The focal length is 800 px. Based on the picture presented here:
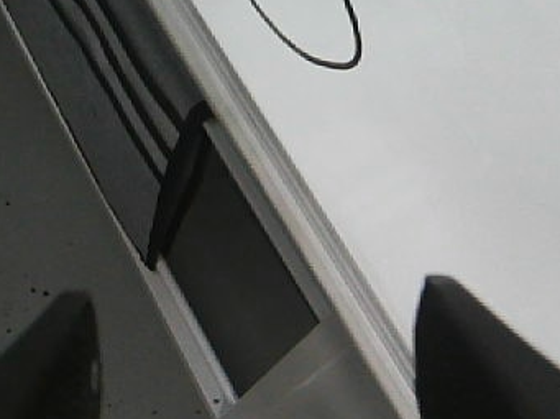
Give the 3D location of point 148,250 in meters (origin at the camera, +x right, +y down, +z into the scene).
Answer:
(-0.110, 0.034, 0.680)

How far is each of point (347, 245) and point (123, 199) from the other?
0.376 metres

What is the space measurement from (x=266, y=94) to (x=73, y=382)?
25.7 centimetres

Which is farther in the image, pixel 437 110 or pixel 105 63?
pixel 105 63

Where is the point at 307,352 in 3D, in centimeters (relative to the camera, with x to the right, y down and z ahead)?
(1.6, 8.1, 47.4)

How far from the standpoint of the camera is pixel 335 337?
433mm

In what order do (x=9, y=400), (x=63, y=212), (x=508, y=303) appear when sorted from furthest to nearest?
(x=63, y=212)
(x=508, y=303)
(x=9, y=400)

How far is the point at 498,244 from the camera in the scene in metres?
0.293

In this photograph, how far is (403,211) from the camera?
314 mm

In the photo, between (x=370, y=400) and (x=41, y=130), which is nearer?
(x=370, y=400)

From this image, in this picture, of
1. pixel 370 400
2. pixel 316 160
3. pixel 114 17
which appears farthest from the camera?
pixel 114 17

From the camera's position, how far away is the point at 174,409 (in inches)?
43.45

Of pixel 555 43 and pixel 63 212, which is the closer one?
pixel 555 43

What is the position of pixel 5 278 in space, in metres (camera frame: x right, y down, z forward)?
(-0.377, 0.094, 1.118)

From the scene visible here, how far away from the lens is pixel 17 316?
3.617 ft

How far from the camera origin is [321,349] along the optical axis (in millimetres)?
457

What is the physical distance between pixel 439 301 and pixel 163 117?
42.2 cm

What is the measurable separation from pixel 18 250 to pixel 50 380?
1102 millimetres

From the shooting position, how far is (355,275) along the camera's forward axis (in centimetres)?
33.1

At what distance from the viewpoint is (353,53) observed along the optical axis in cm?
31.6

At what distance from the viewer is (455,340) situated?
0.324 ft

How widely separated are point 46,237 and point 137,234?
1.675ft

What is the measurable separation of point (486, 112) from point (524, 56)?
0.024 meters
